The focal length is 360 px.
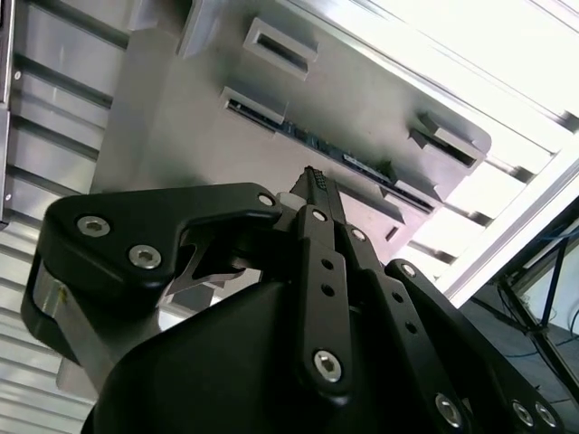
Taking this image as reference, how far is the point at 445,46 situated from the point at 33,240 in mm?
322

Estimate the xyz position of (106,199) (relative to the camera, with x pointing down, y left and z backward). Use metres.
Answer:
(-0.004, 0.044, -0.086)

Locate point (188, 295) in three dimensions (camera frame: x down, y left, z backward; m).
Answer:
(0.060, 0.073, -0.264)

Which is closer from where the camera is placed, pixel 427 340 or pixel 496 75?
pixel 427 340

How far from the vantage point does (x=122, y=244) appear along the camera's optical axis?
0.250 feet

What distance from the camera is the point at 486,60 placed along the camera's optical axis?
0.651 ft

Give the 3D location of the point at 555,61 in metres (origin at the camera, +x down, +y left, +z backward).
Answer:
(-0.085, -0.149, -0.198)

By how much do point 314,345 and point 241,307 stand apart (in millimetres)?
19

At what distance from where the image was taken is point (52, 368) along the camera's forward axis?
0.37 metres

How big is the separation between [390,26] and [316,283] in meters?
0.17

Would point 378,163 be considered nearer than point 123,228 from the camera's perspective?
No

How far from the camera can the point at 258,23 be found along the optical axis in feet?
0.55

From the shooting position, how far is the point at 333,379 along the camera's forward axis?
0.06 m

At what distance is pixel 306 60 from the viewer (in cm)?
19.3

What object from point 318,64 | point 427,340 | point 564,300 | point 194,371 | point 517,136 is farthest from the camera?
point 564,300

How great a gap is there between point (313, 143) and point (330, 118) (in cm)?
2.4

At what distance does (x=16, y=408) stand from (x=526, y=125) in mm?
577

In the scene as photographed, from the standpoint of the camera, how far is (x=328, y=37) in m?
0.19

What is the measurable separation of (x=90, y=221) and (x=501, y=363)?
0.351 ft

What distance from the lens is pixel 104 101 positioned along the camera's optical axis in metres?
0.22

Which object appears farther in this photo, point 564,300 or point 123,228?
point 564,300

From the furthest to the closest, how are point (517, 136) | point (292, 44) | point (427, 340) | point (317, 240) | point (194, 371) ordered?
point (517, 136)
point (292, 44)
point (317, 240)
point (427, 340)
point (194, 371)

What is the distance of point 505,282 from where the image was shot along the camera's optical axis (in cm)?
119.0
